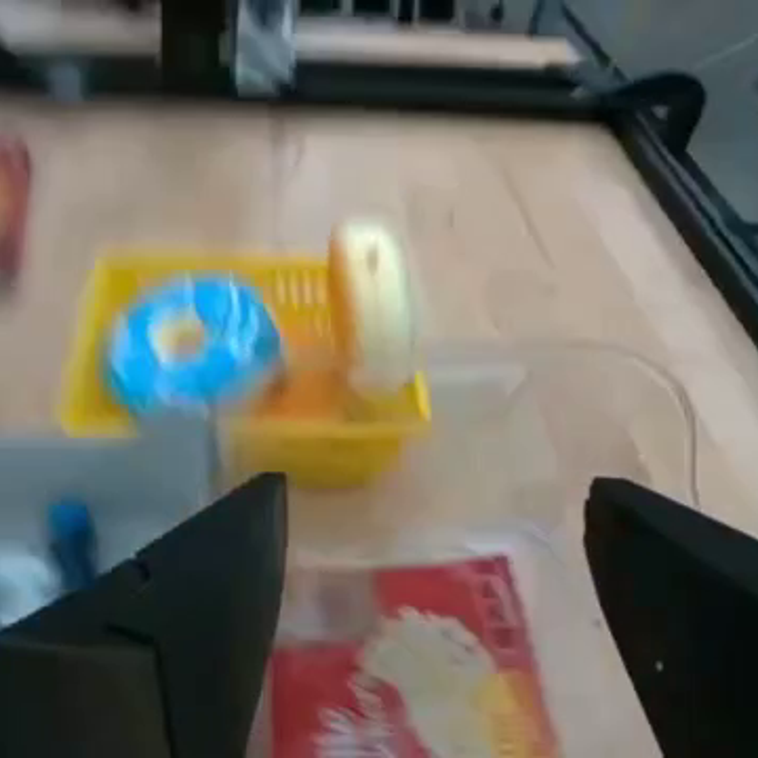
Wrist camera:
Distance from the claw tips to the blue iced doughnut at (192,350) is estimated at 21 centimeters.
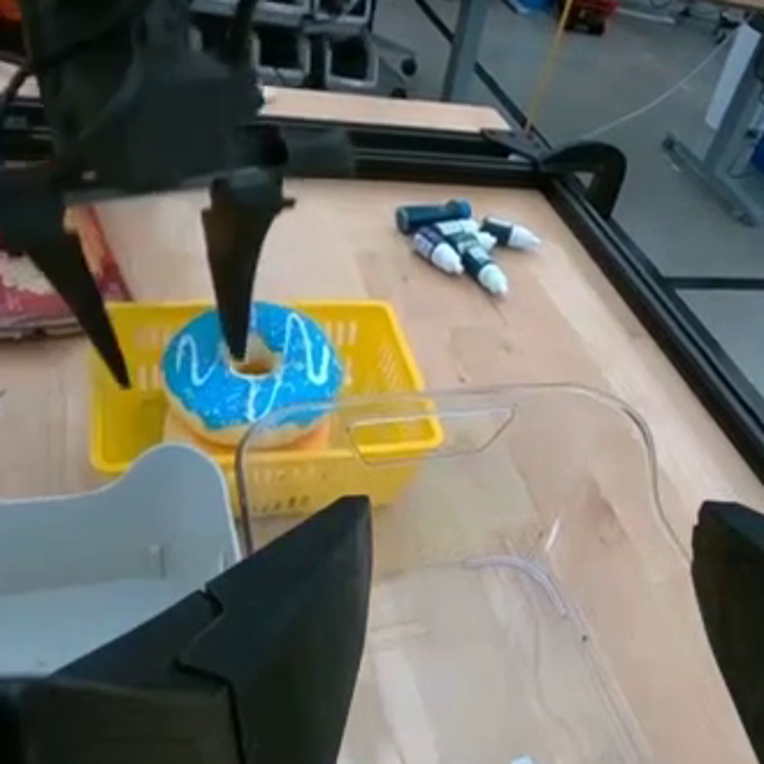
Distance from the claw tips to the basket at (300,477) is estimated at 24 centimeters.
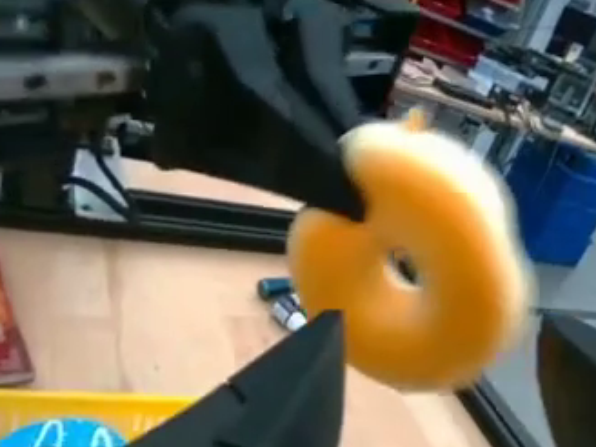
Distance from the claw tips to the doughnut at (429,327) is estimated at 7 centimeters.
